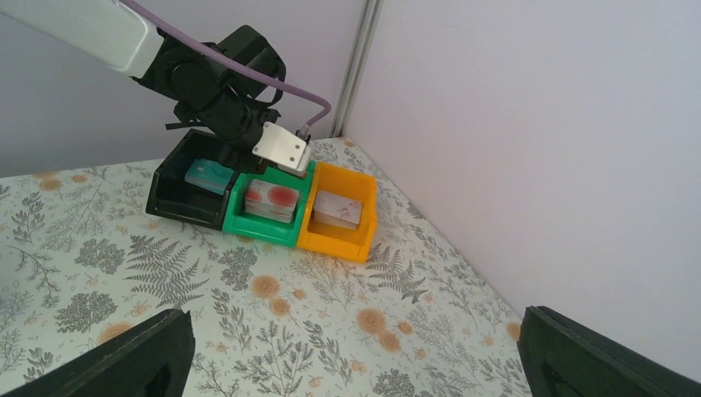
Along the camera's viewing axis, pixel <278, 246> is 61.3 centimetres out.
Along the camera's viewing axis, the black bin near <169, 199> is 59.1 centimetres out.
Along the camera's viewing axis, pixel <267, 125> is 50.9 centimetres out.
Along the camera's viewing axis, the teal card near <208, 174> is 66.5 centimetres out.
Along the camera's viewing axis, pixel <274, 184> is 66.3 centimetres out.
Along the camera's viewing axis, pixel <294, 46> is 74.0 centimetres out.
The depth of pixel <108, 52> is 30.9 centimetres.
